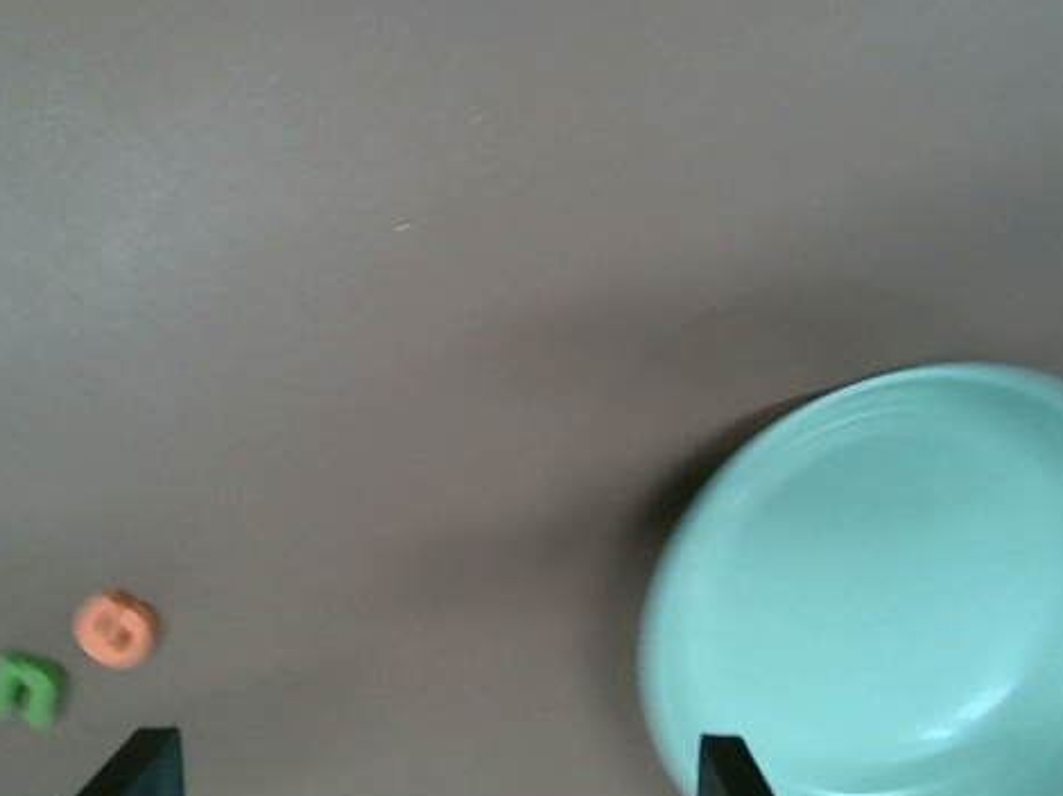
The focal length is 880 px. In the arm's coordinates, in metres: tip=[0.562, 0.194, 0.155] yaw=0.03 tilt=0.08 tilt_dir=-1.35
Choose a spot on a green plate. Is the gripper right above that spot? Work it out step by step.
Green plate: pixel (930, 613)
Spot straight below the gripper: (465, 514)
Gap right in the picture ≈ 0.176 m
Gap up in the picture ≈ -0.041 m
Picture right, in the arm's axes = (cos(yaw), sin(yaw)) = (cos(0.03), sin(0.03)) = (1.000, 0.030)
Picture up, in the arm's axes = (-sin(yaw), cos(yaw)) = (-0.030, 1.000)
Move = gap right × picture right + gap up × picture up = 0.176 × (1.000, 0.030) + (-0.041) × (-0.030, 1.000) = (0.177, -0.036) m
Goal = tip + move = (0.562, 0.194) + (0.177, -0.036) = (0.739, 0.158) m
Length of the move = √(0.177² + (-0.036)²) = 0.181 m
Lined up (within 0.02 m)? 0.181 ≥ 0.02, so no
